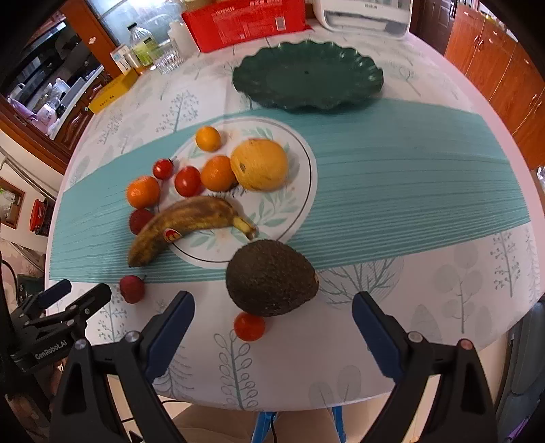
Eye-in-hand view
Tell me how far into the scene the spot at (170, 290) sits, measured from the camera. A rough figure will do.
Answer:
8 inches
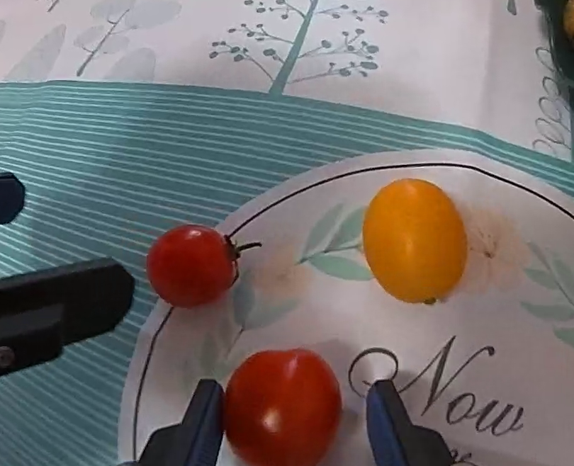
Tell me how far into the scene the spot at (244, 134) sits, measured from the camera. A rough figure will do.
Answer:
7 inches
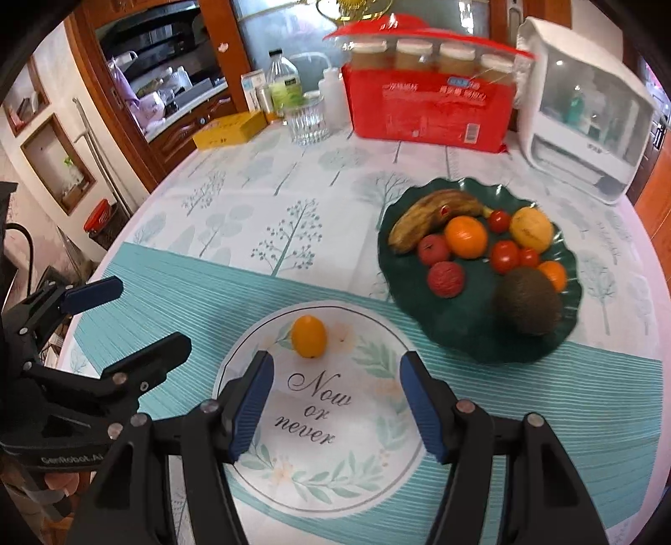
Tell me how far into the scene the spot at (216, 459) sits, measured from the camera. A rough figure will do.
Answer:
2 inches
